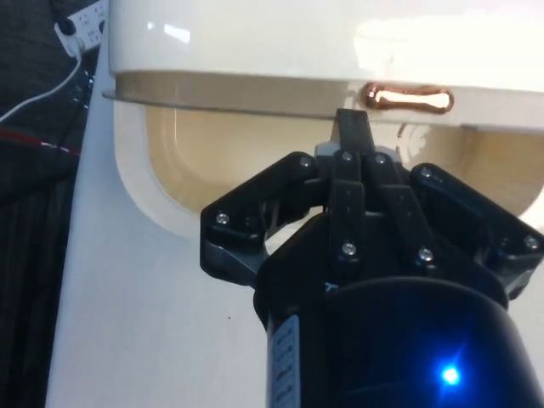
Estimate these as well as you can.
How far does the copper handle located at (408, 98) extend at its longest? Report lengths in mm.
45 mm.
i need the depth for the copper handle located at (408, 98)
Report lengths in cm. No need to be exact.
25 cm.
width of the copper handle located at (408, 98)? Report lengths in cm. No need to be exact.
1 cm.
